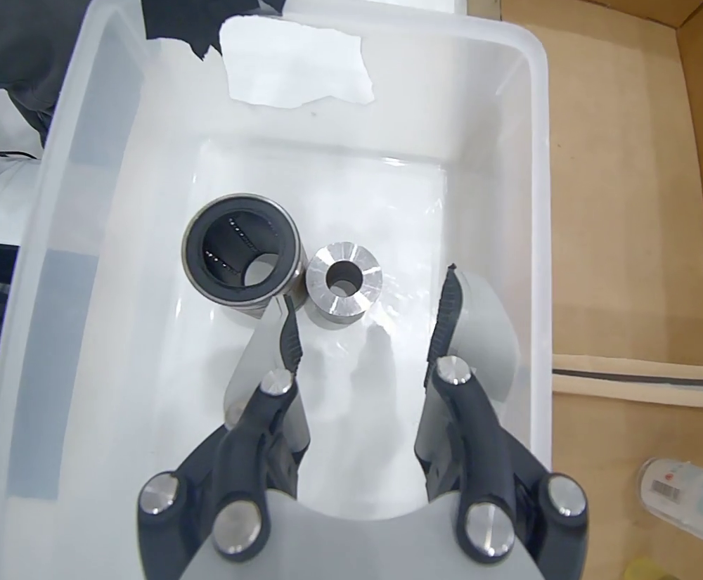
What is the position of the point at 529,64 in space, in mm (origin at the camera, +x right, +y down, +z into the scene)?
(79, -102, 141)

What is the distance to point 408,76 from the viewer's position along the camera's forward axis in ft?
0.559

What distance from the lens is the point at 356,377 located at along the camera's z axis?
0.213 metres

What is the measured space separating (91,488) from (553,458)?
0.924 ft

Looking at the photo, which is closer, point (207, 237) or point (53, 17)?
point (207, 237)

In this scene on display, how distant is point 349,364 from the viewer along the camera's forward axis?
0.215 metres

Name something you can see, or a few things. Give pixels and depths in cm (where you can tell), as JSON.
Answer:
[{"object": "clear plastic bin", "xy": [531, 171]}, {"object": "smaller silver bushing", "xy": [346, 283], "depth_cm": 19.2}, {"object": "black ring-shaped bearing", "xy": [241, 259]}]

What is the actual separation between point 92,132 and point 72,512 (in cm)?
20.4

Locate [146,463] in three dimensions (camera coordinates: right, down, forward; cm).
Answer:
(-12.2, 10.3, 20.1)

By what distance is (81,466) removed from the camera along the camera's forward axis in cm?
19.4

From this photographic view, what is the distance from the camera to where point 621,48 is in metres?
0.254

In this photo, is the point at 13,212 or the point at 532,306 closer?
the point at 532,306

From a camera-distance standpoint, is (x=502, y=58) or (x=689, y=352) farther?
(x=689, y=352)

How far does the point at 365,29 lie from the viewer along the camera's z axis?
0.486 feet

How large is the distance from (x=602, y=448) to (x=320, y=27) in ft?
0.962

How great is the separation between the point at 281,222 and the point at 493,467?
128 millimetres

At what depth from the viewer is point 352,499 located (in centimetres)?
20.1

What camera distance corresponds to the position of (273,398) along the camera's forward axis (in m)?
0.086
